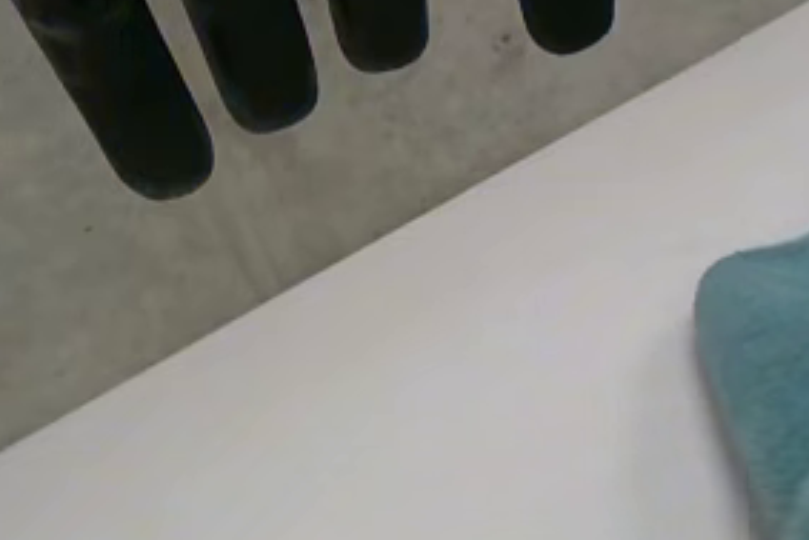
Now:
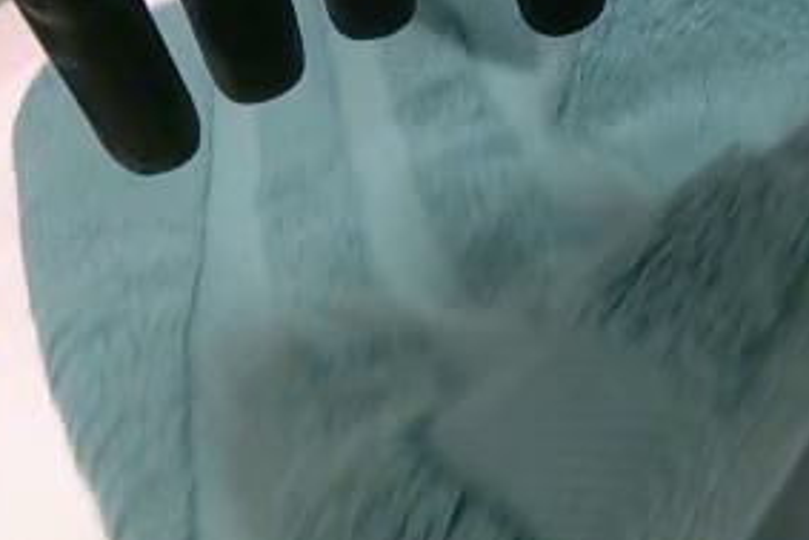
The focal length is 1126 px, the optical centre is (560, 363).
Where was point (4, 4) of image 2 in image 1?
out of view
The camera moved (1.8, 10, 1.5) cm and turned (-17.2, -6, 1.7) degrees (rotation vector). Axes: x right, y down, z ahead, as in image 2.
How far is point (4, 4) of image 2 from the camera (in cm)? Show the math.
Same point in image 1: out of view, so can't triangulate
Depth: about 61.7 cm
